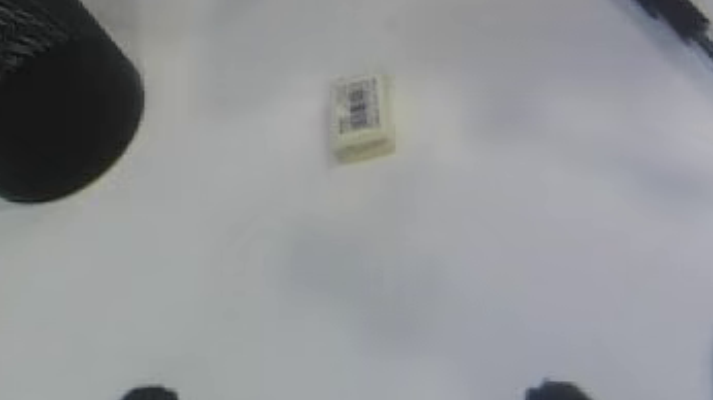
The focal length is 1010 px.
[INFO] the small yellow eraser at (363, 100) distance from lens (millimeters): 375
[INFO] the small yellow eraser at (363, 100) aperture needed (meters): 0.02
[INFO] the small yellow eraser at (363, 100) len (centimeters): 3
